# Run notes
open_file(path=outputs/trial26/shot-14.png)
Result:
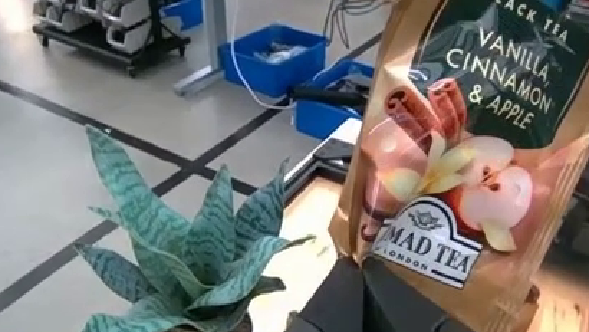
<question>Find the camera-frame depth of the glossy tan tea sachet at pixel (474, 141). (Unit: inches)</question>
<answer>about 4.2 in</answer>
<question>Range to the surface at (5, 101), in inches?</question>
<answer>about 102.4 in</answer>
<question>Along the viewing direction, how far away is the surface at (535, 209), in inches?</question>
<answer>about 4.3 in</answer>
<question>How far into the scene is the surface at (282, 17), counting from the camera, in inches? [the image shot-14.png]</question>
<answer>about 135.0 in</answer>
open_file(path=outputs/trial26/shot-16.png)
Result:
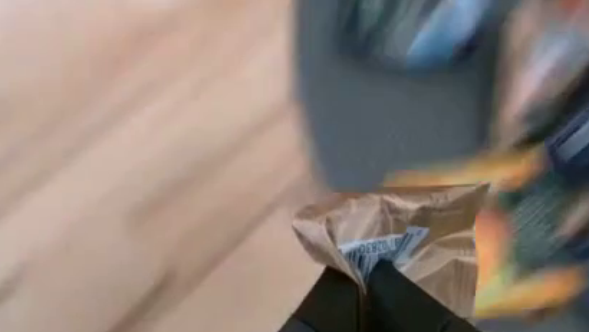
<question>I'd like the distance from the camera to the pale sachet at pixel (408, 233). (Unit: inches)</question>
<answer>about 3.9 in</answer>
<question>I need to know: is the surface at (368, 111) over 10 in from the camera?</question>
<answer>no</answer>
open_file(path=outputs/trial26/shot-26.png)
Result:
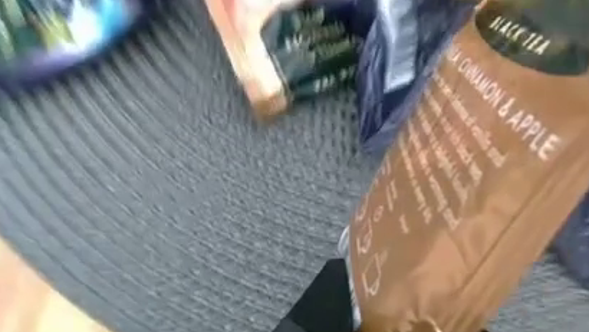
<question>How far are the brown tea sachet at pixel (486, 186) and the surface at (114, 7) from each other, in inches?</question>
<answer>about 5.4 in</answer>
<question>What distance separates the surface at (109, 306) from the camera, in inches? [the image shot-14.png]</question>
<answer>about 58.3 in</answer>
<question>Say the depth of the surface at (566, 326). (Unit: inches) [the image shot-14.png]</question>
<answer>about 18.7 in</answer>
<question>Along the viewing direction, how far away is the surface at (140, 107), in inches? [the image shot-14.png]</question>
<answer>about 102.6 in</answer>
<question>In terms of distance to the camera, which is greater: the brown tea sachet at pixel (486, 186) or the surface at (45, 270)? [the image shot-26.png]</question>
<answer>the surface at (45, 270)</answer>
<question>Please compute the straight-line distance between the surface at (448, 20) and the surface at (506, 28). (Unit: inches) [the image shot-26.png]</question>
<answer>about 2.7 in</answer>
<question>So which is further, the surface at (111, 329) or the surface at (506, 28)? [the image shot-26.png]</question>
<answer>the surface at (111, 329)</answer>
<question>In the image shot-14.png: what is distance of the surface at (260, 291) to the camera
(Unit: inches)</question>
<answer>about 11.9 in</answer>
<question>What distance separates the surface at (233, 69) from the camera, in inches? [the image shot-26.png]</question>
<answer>about 6.3 in</answer>
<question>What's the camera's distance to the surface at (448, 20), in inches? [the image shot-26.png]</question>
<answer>about 5.3 in</answer>
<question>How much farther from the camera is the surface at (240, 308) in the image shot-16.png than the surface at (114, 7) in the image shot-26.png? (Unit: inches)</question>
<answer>1.2 in</answer>
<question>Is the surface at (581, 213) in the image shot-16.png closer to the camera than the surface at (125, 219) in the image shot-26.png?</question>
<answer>no</answer>
